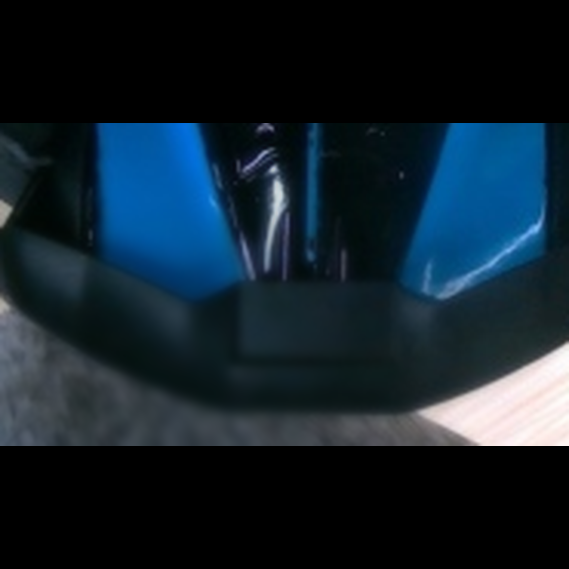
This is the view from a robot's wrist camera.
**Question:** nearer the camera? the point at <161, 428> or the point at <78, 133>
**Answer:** The point at <78, 133>.

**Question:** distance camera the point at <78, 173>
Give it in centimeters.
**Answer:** 7.5 centimetres.

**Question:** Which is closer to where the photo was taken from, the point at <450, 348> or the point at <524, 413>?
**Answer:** The point at <450, 348>.

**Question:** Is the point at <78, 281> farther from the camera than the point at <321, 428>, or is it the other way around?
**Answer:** The point at <321, 428>.

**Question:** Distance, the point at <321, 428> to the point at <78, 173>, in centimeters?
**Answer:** 7.3 centimetres.

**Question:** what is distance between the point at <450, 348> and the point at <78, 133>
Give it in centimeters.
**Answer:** 4.5 centimetres.

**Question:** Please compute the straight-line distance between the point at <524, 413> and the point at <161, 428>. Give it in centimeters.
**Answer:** 28.1 centimetres.

